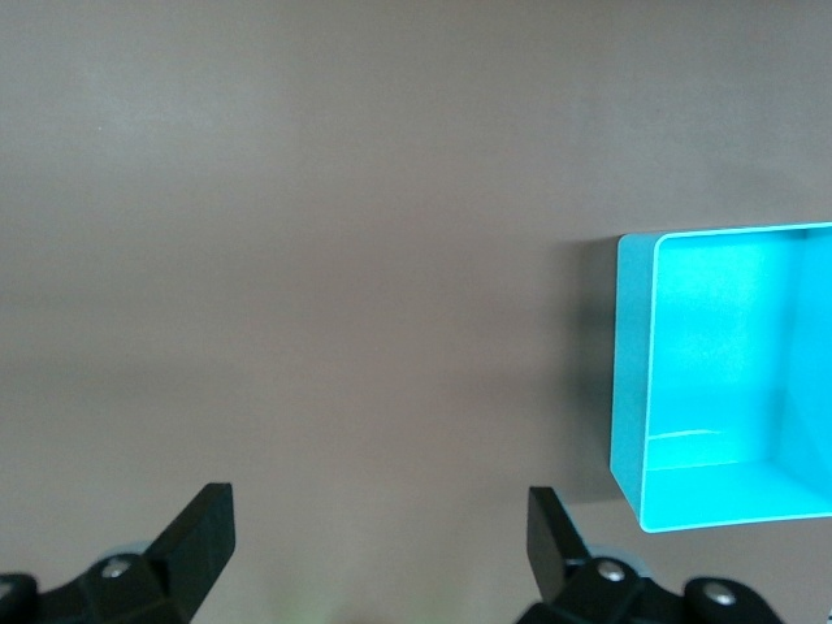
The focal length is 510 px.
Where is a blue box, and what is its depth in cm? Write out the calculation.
Location: (723, 384)
Edges: (721, 230), (721, 524)
Size in pixels = 524 − 230 = 294 px
True size ≈ 32.3 cm
Depth = focal length × true size / size in pixels = 510 × 32.3 / 294 = 56.0 cm
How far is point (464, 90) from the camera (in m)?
0.52
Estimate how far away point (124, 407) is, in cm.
58.1
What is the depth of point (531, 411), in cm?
60.9
